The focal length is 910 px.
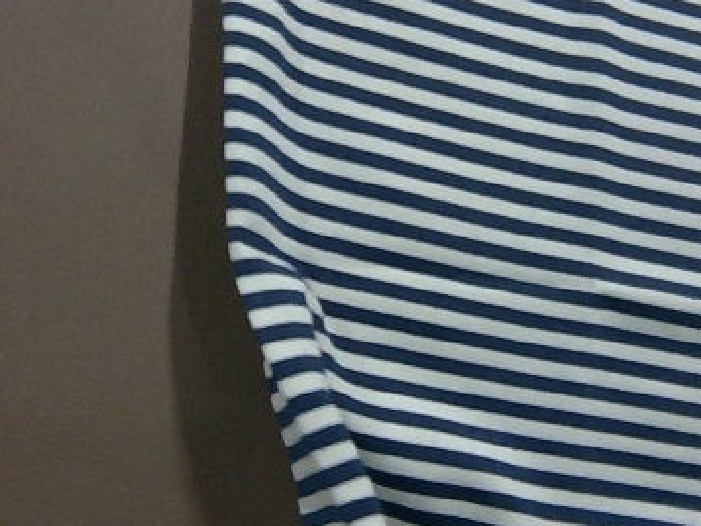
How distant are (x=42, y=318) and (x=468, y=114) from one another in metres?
0.097

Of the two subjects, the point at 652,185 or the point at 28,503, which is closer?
the point at 28,503

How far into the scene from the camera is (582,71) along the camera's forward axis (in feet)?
0.665

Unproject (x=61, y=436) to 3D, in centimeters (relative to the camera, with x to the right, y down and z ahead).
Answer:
(-5.4, 3.2, 17.2)

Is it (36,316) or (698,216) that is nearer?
(36,316)

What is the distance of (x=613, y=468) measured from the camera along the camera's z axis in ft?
0.647

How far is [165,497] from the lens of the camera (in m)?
0.176

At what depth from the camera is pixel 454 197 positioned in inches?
7.64

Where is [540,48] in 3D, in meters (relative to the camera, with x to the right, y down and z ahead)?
(0.042, -0.048, 0.202)

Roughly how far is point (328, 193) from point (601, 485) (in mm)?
83

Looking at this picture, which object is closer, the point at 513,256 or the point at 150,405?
the point at 150,405

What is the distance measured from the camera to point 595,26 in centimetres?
20.4

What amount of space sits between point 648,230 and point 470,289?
4.4cm

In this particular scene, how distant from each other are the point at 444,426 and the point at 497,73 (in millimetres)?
76

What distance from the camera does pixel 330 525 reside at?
0.547 feet

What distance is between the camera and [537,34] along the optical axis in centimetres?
20.2

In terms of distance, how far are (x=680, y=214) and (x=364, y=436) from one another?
88 millimetres

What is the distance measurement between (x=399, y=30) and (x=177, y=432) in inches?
3.74

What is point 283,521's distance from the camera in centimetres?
18.1

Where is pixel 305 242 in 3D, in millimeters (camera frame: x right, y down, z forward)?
(-9, -4, 185)

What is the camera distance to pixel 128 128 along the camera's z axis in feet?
0.580
